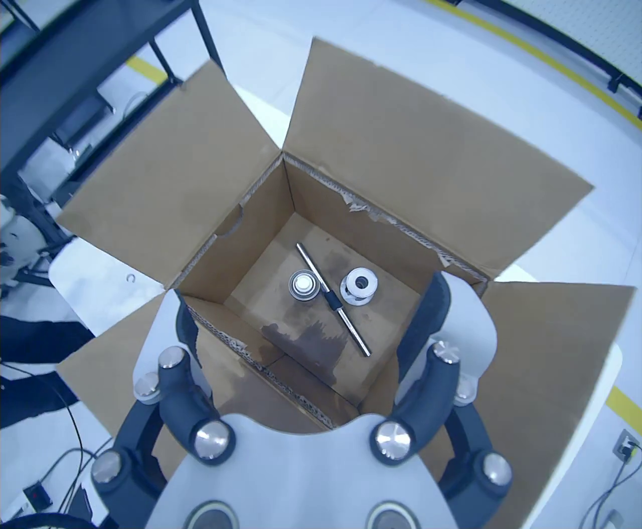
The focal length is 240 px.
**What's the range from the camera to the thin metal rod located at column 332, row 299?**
Estimated at 40.5 centimetres.

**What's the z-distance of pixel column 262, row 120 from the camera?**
The depth is 51.8 centimetres.

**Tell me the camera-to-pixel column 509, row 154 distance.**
I'd estimate 20.2 centimetres.

